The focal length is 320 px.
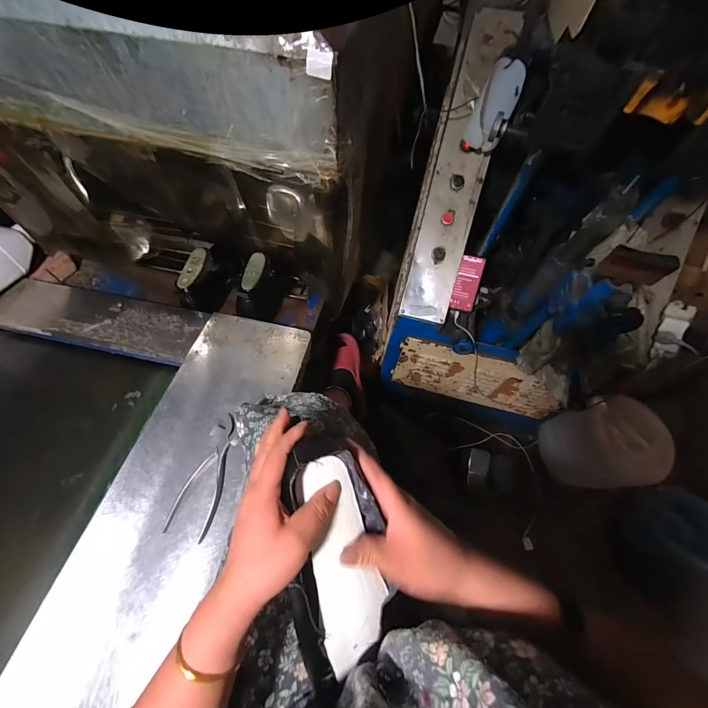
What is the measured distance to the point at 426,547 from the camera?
0.29 meters

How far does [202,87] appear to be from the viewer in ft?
1.38

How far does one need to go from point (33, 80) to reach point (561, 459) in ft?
5.63

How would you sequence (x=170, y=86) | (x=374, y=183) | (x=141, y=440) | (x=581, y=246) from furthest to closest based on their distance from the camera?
(x=374, y=183) > (x=581, y=246) > (x=141, y=440) > (x=170, y=86)

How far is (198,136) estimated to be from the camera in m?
0.48

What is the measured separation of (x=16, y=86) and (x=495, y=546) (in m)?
1.62

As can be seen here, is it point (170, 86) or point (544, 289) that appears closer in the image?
point (170, 86)

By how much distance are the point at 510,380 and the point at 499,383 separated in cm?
3.4

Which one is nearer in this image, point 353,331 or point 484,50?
point 484,50

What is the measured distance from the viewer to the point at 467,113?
74.7cm

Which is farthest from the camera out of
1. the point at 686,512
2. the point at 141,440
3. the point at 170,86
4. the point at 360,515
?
the point at 686,512

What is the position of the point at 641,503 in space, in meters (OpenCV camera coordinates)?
(1.057, 0.550, 1.162)

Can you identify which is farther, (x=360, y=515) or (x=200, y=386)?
(x=200, y=386)

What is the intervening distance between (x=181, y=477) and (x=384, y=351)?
0.74m

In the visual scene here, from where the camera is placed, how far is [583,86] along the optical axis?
50.6cm

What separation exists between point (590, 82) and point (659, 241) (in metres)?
0.48

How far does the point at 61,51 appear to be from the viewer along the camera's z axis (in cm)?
41.2

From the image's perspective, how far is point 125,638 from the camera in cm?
41.4

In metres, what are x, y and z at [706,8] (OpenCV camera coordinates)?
(0.509, -0.499, 0.456)

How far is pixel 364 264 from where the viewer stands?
123.9 centimetres

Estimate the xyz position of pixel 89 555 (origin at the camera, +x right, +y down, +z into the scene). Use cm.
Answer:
(-37.2, 28.4, 44.5)

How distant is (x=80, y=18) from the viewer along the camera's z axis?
0.38 m

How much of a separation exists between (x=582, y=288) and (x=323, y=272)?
532 millimetres
